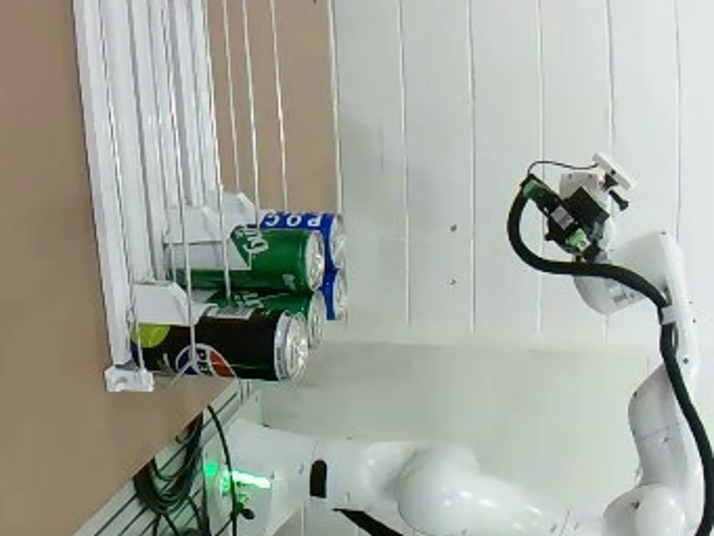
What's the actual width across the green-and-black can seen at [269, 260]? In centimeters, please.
5.3 cm
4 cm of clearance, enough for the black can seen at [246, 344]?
nope
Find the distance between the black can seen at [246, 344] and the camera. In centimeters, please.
56.4 cm
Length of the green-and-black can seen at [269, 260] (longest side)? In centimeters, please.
13.4 cm
